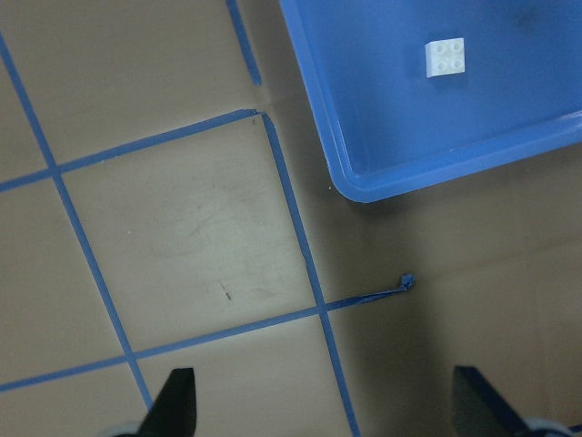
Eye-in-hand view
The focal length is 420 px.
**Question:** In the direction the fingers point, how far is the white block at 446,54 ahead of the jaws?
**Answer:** approximately 10.7 inches

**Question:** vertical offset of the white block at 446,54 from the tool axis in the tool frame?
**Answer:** 7.6 inches up

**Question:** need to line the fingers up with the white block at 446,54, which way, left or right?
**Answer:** right

